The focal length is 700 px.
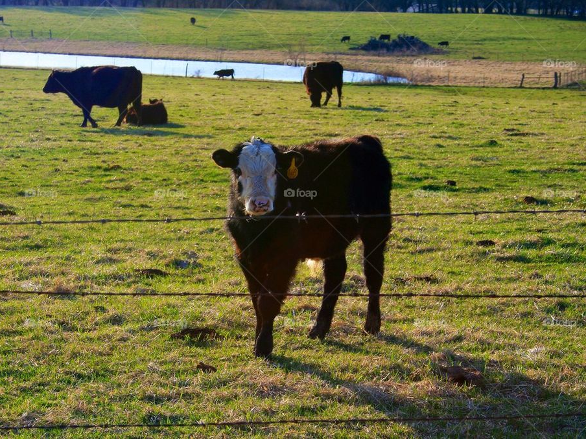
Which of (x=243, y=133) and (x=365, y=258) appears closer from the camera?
(x=365, y=258)

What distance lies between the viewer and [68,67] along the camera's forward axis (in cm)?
4758

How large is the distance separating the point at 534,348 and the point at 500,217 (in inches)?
213

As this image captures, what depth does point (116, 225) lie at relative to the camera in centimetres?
1068

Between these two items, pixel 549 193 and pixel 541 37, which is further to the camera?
pixel 541 37

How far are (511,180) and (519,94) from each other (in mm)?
23117

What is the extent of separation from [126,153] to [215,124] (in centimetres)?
516

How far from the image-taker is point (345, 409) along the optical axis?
4.79m

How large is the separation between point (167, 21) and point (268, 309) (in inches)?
3076

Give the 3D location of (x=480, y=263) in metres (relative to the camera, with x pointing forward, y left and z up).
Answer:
(8.75, -2.32, -0.55)

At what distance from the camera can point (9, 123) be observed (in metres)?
21.4

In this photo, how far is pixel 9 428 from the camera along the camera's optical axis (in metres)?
4.42

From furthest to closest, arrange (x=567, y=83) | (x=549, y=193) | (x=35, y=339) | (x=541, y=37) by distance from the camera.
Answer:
(x=541, y=37) > (x=567, y=83) > (x=549, y=193) > (x=35, y=339)

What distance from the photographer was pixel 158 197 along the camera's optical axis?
12.6 metres

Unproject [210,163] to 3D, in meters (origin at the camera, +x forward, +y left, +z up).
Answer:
(15.61, 1.84, 1.25)

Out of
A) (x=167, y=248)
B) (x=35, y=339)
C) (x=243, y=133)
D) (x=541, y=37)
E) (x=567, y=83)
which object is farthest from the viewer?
(x=541, y=37)

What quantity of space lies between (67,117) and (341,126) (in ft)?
30.6

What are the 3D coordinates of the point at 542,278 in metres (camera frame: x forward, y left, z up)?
(8.10, -2.86, -0.67)

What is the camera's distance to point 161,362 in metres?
5.54

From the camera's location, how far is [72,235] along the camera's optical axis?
998 centimetres

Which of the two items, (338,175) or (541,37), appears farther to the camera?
(541,37)

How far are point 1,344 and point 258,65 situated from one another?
55904mm

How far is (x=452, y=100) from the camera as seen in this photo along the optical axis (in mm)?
30145
